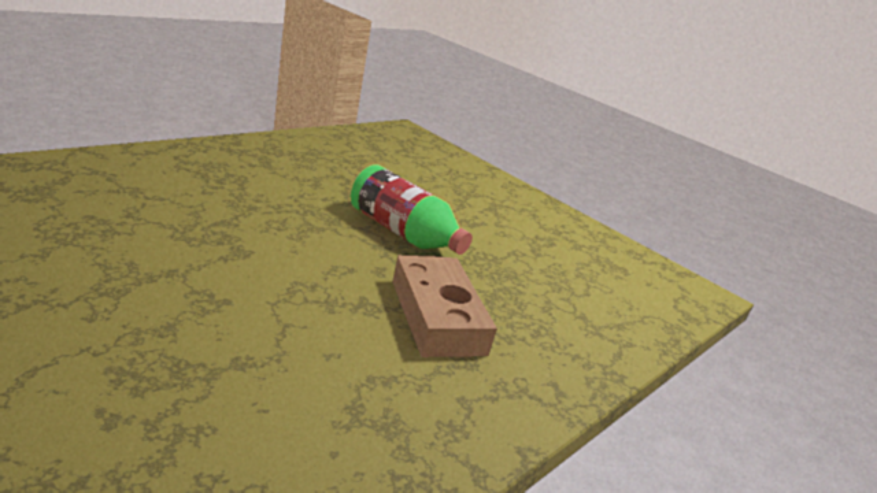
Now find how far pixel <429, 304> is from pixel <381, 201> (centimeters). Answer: 21.1
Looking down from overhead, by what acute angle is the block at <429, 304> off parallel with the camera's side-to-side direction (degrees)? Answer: 74
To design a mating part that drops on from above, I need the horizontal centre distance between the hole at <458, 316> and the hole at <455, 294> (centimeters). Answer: 4.0
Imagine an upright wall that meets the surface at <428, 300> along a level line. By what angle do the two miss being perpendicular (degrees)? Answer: 0
